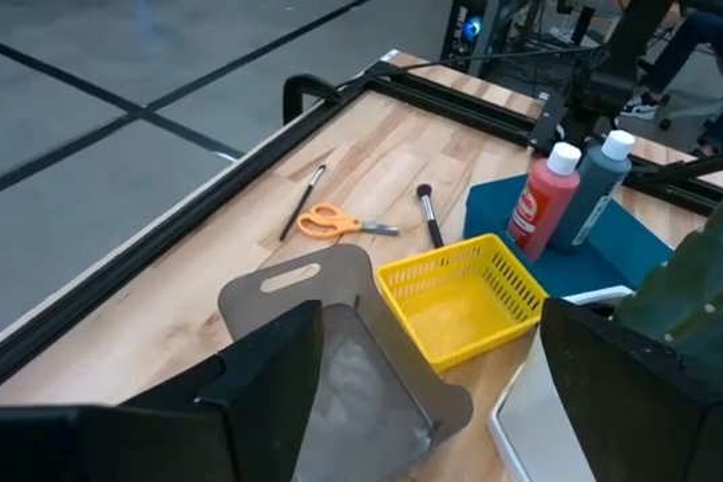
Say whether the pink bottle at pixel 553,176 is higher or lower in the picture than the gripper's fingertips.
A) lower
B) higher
B)
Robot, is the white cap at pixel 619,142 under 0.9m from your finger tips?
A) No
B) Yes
B)
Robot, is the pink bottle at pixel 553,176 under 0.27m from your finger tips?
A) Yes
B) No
B)
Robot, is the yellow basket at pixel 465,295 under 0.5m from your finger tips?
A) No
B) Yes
B)
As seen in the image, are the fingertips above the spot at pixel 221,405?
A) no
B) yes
B)
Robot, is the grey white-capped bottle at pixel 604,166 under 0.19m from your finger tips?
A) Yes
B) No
B)
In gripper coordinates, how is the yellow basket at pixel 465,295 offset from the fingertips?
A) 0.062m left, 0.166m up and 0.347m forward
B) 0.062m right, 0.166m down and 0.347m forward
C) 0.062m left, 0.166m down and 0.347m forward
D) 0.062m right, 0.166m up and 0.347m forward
B)
